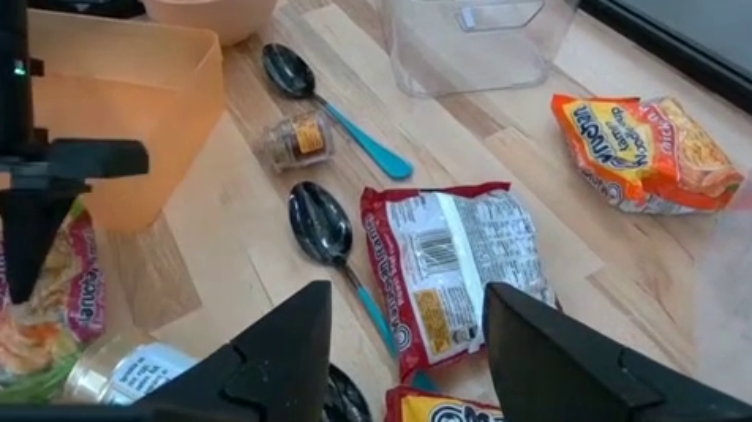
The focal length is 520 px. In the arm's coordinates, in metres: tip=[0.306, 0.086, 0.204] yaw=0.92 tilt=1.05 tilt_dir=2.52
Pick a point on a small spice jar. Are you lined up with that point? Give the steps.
Small spice jar: at (299, 138)
Going straight down, the gripper lands: below the image
Gap right in the image ≈ -0.069 m
Gap up in the image ≈ 0.251 m
Image right, in the arm's axes = (cos(yaw), sin(yaw)) = (cos(0.92), sin(0.92)) = (0.606, 0.796)
Image up, in the arm's axes = (-sin(yaw), cos(yaw)) = (-0.796, 0.606)
Move = gap right × image right + gap up × image up = -0.069 × (0.606, 0.796) + 0.251 × (-0.796, 0.606) = (-0.242, 0.097) m
Goal = tip + move = (0.306, 0.086) + (-0.242, 0.097) = (0.064, 0.183) m
Distance to move = √((-0.242)² + 0.097²) = 0.261 m
Lined up (within 0.02 m)? 0.261 ≥ 0.02, so no
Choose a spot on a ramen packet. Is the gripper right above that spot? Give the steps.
Ramen packet: at (650, 158)
Going straight down, the gripper lands: below the image
Gap right in the image ≈ 0.187 m
Gap up in the image ≈ 0.209 m
Image right, in the arm's axes = (cos(yaw), sin(yaw)) = (cos(0.92), sin(0.92)) = (0.606, 0.796)
Image up, in the arm's axes = (-sin(yaw), cos(yaw)) = (-0.796, 0.606)
Move = gap right × image right + gap up × image up = 0.187 × (0.606, 0.796) + 0.209 × (-0.796, 0.606) = (-0.053, 0.276) m
Goal = tip + move = (0.306, 0.086) + (-0.053, 0.276) = (0.253, 0.362) m
Distance to move = √((-0.053)² + 0.276²) = 0.281 m
Lined up (within 0.02 m)? 0.281 ≥ 0.02, so no
